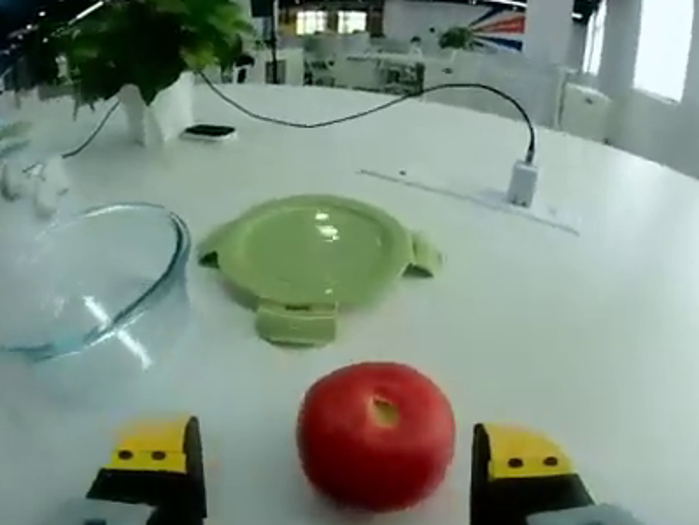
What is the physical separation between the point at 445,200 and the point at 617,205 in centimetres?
29.1

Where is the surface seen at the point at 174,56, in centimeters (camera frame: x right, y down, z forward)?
(-29.5, -34.1, 50.1)

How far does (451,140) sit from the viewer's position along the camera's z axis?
64.7 cm

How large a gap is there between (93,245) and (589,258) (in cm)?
47.6

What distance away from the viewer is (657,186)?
0.56 metres

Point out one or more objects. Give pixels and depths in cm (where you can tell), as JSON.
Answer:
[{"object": "green lid", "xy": [312, 254], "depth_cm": 31.1}, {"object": "power adapter", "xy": [519, 181], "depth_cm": 41.0}, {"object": "white tabletop", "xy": [614, 329], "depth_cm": 24.4}, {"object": "red tomato", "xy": [375, 433], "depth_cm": 12.5}, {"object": "clear glass container", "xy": [90, 284]}]

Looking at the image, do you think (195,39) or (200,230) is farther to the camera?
(195,39)

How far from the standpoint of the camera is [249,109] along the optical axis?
2.813 ft

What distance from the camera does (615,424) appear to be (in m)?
0.17

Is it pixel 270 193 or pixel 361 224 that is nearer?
pixel 361 224

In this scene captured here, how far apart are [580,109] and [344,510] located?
3.16 m

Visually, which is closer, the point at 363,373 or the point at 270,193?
the point at 363,373

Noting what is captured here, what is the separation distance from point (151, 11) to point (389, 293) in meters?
0.57

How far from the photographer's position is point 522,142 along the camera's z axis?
688mm

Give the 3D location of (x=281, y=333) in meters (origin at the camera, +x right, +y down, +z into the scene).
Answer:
(-0.045, 0.047, 0.242)

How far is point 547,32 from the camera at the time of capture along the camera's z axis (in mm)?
3782

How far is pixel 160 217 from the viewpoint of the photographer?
0.826 feet

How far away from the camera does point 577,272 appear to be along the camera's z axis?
312 mm
